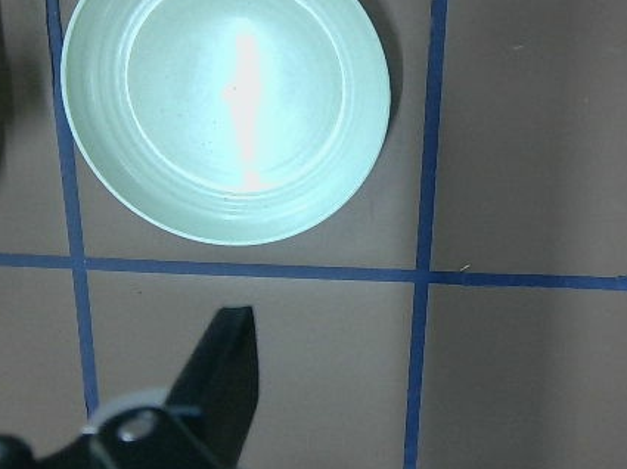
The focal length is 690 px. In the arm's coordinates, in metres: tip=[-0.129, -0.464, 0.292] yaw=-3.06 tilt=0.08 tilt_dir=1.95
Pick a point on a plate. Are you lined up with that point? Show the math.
Plate: at (226, 73)
Where the gripper would land: (430, 83)
Offset right in the image ≈ -0.129 m
Offset up in the image ≈ 0.011 m
Image right, in the arm's axes = (cos(yaw), sin(yaw)) = (cos(-3.06), sin(-3.06)) = (-0.997, -0.082)
Image up, in the arm's axes = (-sin(yaw), cos(yaw)) = (0.082, -0.997)
Move = offset right × image right + offset up × image up = -0.129 × (-0.997, -0.082) + 0.011 × (0.082, -0.997) = (0.130, 0.000) m
New position = tip + move = (-0.129, -0.464) + (0.130, 0.000) = (0.001, -0.464) m
Length of the move = √(0.130² + 0.000²) = 0.130 m
Lined up (within 0.02 m)? 0.130 ≥ 0.02, so no
